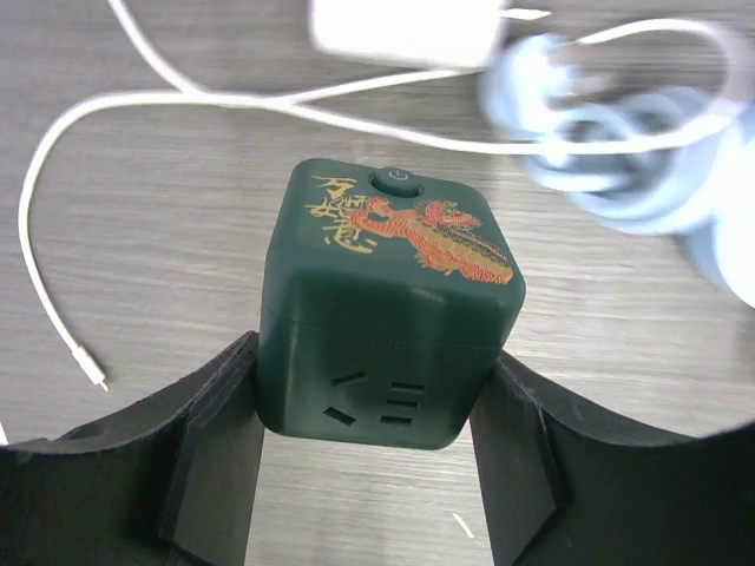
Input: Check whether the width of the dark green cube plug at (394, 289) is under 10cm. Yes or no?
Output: Yes.
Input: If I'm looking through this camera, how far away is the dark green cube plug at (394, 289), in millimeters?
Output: 91mm, roughly.
